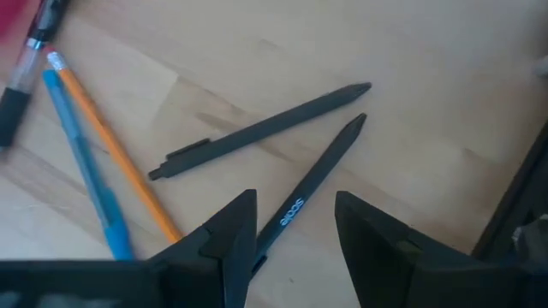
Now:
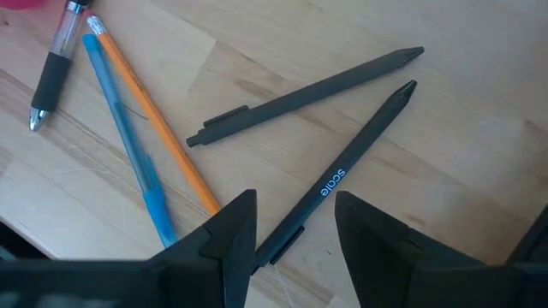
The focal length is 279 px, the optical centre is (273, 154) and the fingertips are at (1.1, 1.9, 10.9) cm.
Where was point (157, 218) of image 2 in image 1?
[119, 253]
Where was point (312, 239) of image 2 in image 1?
[274, 268]
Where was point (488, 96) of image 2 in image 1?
[430, 127]
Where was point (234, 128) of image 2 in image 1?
[197, 160]
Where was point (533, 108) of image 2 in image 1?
[471, 138]
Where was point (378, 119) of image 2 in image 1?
[333, 149]
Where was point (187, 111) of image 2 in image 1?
[149, 144]
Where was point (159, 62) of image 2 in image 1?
[122, 97]
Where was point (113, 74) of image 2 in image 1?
[74, 109]
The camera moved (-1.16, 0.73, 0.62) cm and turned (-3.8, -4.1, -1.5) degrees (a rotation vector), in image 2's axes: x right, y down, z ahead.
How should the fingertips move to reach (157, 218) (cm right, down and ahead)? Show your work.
Match in image 1: (119, 253)
Lens distortion: small, but the point shifts too little to triangulate reliably
Depth by eye ≈ 17.6 cm
Right of the camera = (x - centre x) × depth / focal length = (157 - 273) × 17.6 / 279 = -7.3 cm
Down from the camera = (y - centre y) × depth / focal length = (218 - 154) × 17.6 / 279 = 4.0 cm
From the fingertips = (right, down, depth) - fingertips = (-7.3, 4.0, 17.6) - (1.1, 1.9, 10.9) = (-8.4, 2.1, 6.7) cm
Between the fingers? no
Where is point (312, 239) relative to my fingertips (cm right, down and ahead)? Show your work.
Match in image 1: (274, 268)
Lens distortion: small
Without the rotation = (274, 268) rotated by (3.8, 4.1, 1.5) degrees = (291, 247)
Disparity in x = 291 - 312 = -21 px
Pixels from centre = 291 - 273 = 18 px
Depth = (focal length × move right - pixels from centre × move ahead) / disparity = (279 × (-1.16) - 18 × 0.62) / (-21) = (-323.64 - 11.16) / (-21) = -334.8 / (-21) = 15.9 cm
Right of the camera = (x - centre x) × depth / focal length = (312 - 273) × 15.9 / 279 = 2.2 cm
Down from the camera = (y - centre y) × depth / focal length = (239 - 154) × 15.9 / 279 = 4.8 cm
From the fingertips = (right, down, depth) - fingertips = (2.2, 4.8, 15.9) - (1.1, 1.9, 10.9) = (1.1, 2.9, 5.0) cm
Between the fingers? no
